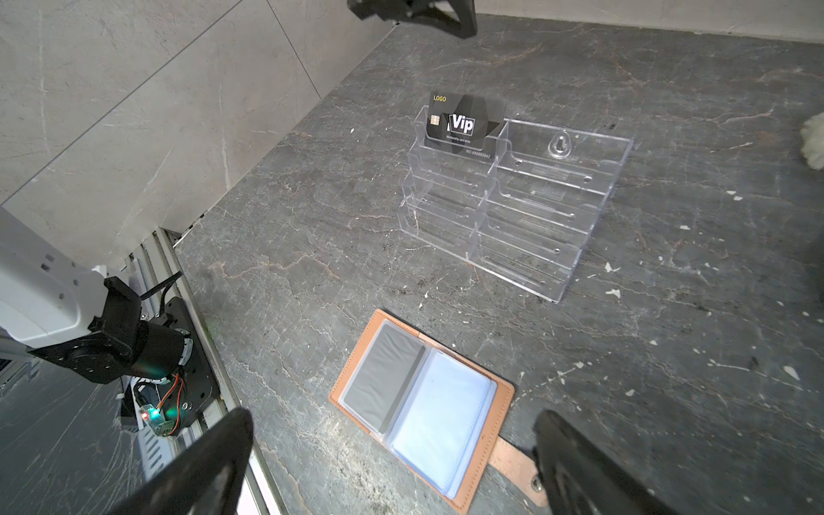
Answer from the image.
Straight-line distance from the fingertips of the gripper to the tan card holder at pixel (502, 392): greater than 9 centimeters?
yes
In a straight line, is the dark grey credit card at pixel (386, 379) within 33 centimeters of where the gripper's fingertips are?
yes
